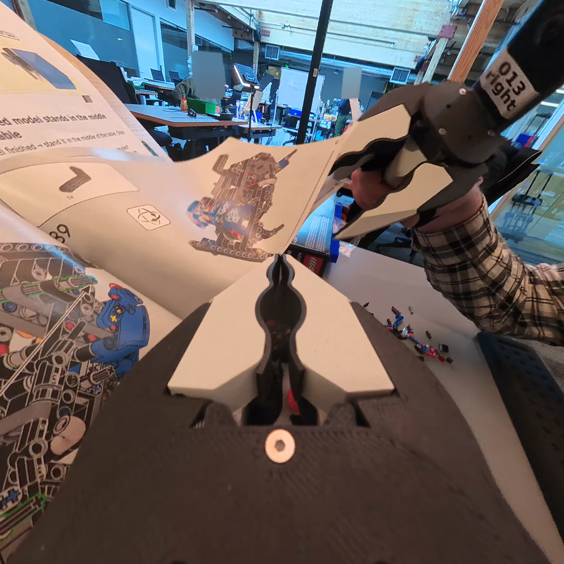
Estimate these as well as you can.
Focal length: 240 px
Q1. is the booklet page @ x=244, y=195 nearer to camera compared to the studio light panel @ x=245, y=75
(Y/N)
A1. Y

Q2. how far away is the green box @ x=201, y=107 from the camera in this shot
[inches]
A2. 98.2

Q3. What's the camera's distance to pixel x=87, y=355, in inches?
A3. 3.5

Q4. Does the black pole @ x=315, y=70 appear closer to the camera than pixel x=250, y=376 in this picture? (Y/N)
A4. N

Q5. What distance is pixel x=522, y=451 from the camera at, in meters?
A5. 0.316

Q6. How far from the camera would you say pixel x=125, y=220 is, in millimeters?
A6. 123

